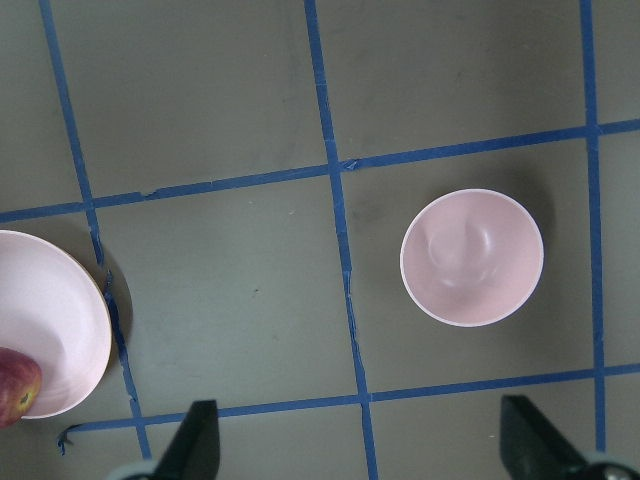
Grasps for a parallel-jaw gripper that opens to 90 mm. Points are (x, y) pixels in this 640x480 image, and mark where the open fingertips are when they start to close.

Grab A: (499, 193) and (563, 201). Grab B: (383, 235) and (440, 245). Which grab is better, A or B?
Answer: B

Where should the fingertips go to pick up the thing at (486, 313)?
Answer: [[472, 239], [518, 192]]

